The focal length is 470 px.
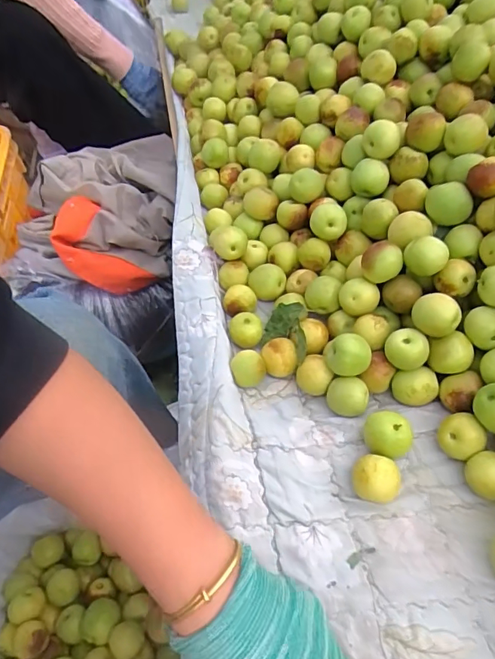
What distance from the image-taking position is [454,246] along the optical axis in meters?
0.430

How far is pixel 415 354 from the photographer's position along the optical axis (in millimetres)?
392

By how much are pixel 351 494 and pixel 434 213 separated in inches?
10.61

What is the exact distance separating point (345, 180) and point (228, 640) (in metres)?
0.425

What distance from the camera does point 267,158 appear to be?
55.6cm

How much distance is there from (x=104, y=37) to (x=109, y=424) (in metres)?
0.811

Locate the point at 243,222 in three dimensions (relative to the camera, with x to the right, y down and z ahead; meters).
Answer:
(-0.005, -0.126, 0.555)

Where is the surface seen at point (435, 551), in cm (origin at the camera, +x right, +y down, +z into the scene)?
(13.6, 16.1, 34.2)

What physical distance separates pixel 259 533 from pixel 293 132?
0.446 meters

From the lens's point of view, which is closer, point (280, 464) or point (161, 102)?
point (280, 464)

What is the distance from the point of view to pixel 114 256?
0.687m

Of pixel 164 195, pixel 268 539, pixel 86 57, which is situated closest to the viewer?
pixel 268 539

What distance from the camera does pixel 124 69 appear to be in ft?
2.866

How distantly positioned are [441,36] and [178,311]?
0.413 m

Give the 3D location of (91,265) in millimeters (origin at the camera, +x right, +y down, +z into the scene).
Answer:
(-219, -91, 668)

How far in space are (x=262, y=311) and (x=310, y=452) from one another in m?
0.170

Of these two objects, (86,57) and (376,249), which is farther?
(86,57)

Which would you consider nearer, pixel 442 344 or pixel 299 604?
pixel 299 604

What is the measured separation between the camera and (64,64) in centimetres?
79.7

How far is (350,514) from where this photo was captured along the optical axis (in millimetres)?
362

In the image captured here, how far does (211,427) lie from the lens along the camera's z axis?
0.398 m

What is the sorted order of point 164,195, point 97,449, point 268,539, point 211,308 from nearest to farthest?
1. point 97,449
2. point 268,539
3. point 211,308
4. point 164,195

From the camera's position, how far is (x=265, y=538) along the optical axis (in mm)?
353
